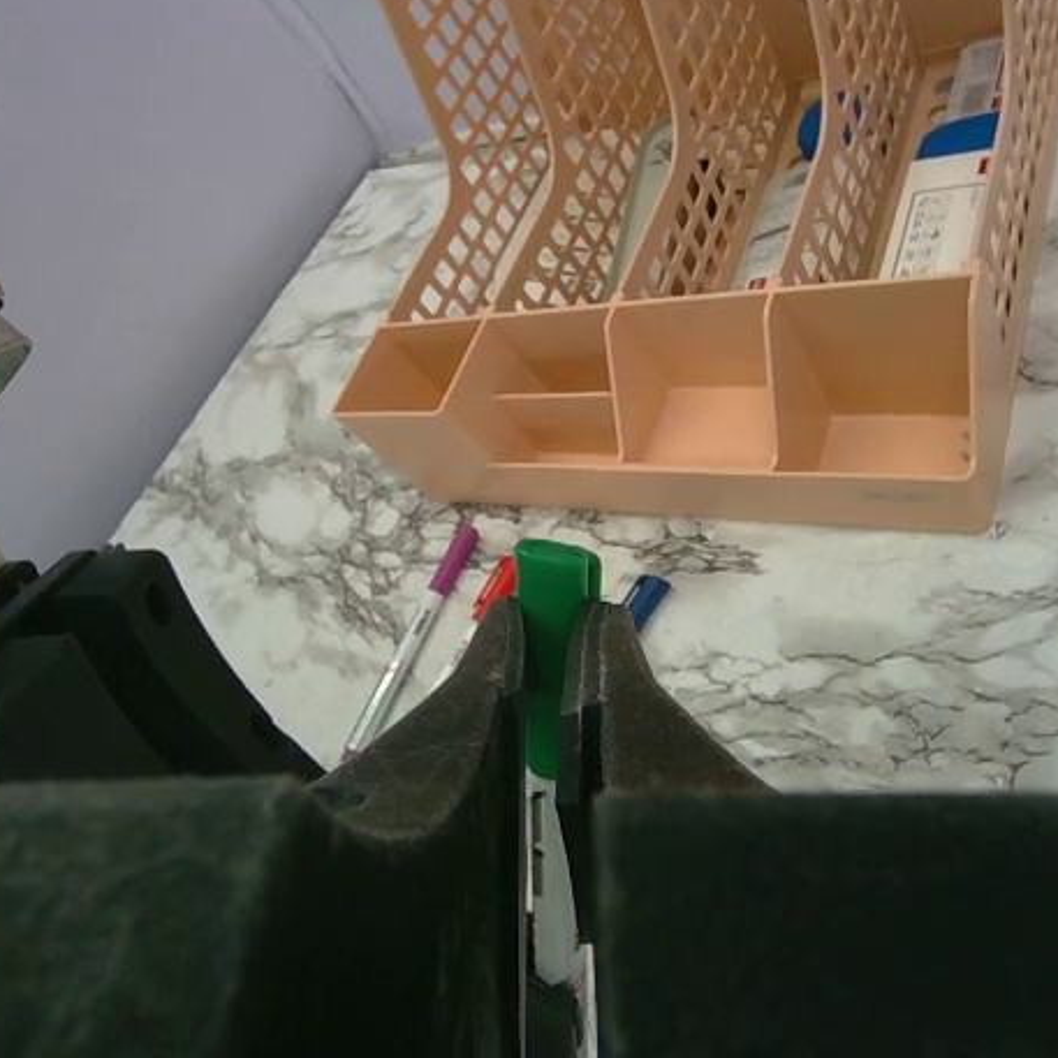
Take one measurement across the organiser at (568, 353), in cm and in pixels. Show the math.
Real span ≈ 33.1 cm
Edge pixels: (450, 205), (1037, 241)
Apparent span = √((1037 − 450)² + (241 − 205)²) = 588 px
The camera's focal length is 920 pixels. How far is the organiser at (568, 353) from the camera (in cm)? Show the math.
Distance from the camera = focal length × real span / apparent span = 920 × 33.1 / 588 = 51.8 cm
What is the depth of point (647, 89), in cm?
58.7
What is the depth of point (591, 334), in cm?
45.1
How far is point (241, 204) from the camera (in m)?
0.796
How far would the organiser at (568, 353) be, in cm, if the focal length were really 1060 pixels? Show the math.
Distance from the camera = focal length × real span / apparent span = 1060 × 33.1 / 588 = 59.7 cm
